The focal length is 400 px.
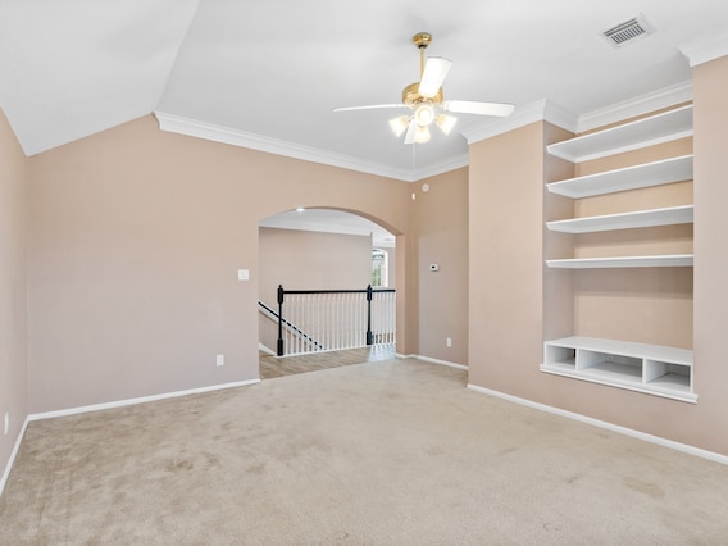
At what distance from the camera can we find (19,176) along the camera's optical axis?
325cm

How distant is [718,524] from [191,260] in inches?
180

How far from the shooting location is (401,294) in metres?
6.20

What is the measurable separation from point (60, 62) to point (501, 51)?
2.86 m

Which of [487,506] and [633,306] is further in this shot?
[633,306]

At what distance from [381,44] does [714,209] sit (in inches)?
103

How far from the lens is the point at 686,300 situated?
11.1ft

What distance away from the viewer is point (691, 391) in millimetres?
2914

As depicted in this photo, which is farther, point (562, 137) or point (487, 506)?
point (562, 137)

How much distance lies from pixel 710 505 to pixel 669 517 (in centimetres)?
33

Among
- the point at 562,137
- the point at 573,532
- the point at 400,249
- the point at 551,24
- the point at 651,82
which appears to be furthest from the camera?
the point at 400,249

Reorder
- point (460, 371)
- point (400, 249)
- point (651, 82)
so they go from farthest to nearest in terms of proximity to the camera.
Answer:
1. point (400, 249)
2. point (460, 371)
3. point (651, 82)

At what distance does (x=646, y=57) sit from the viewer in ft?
9.81

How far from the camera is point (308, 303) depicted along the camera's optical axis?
916 centimetres

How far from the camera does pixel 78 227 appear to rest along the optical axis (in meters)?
3.77

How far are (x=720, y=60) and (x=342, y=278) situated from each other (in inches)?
352

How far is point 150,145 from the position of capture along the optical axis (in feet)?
13.5

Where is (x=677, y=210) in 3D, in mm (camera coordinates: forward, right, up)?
(3086, 2432, 482)

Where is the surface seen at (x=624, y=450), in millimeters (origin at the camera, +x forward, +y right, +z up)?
(2950, 1932, -1314)

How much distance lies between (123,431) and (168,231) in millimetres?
1950

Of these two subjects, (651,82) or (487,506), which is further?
(651,82)

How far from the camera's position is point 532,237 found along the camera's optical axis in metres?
3.96

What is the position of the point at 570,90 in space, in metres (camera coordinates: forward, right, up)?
(3.56, 1.85, 1.63)
